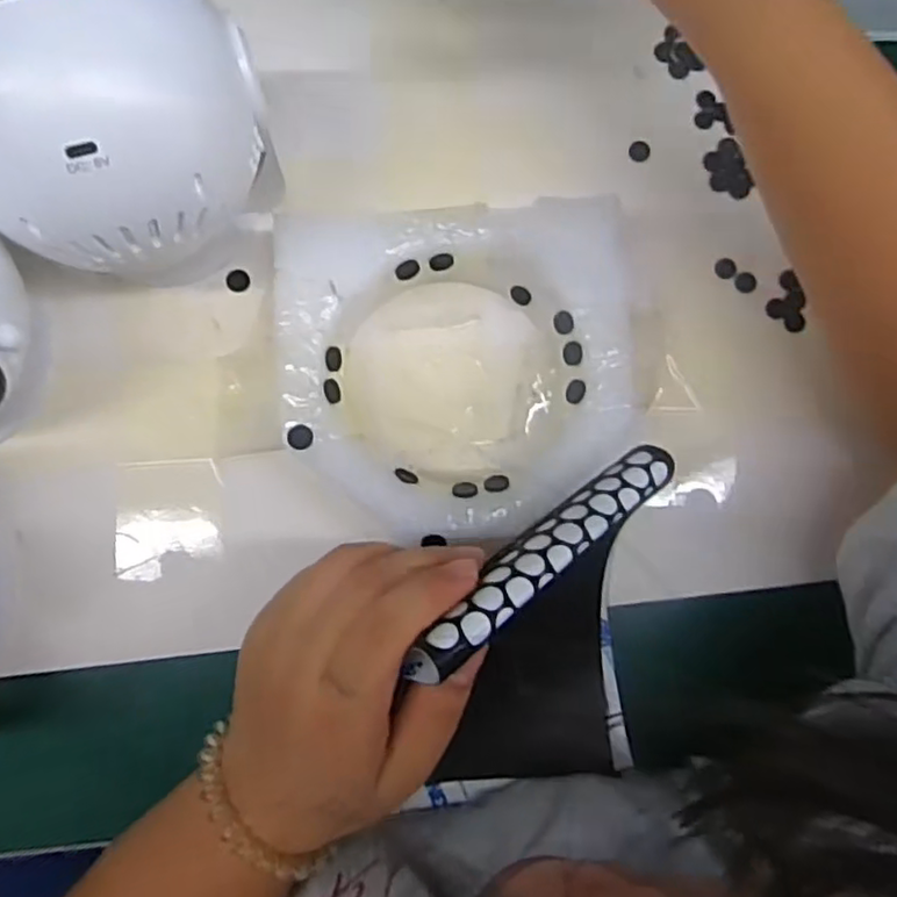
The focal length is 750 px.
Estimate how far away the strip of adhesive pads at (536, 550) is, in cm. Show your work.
Endpoints: (402, 678), (661, 449)
True span ≈ 11.8 cm
Apparent span = sqrt((661 - 402)^2 + (678 - 449)^2) = 346 px
Depth = focal length * true span / apparent span = 750 * 11.8 / 346 = 25.6 cm
